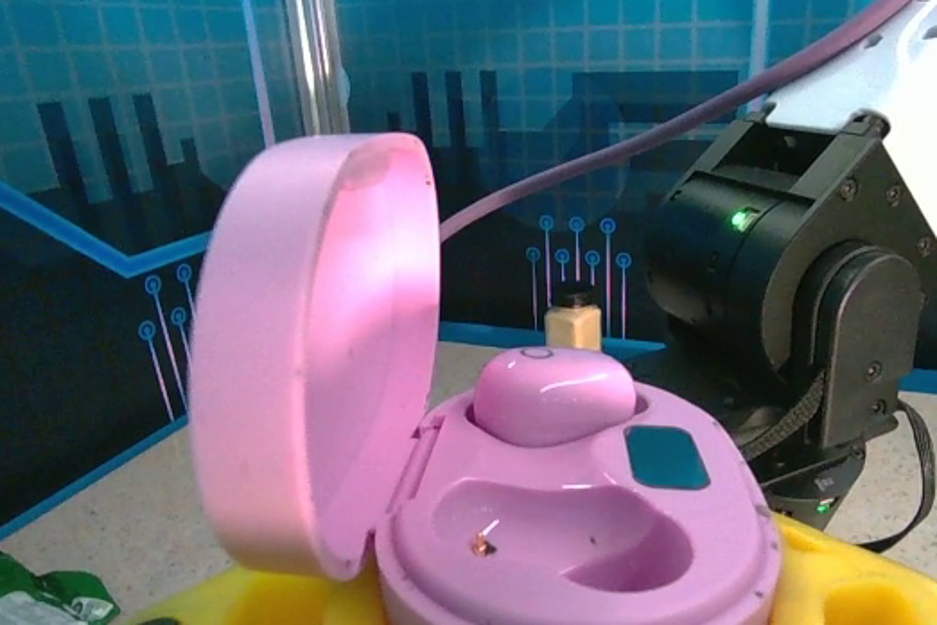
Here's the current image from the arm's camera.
[request] In this photo, which way should my eyes move to go from the lid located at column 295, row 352 to the seated earbud located at column 539, row 396, left or right?
[reply] right
[request] If the photo were rotated a quarter turn clockwise, would the lid end up nearer the bottom or top?
[reply] top
[request] To touch the lid, would the camera have to travel farther than the seated earbud located at column 539, row 396 is from it?
[reply] no
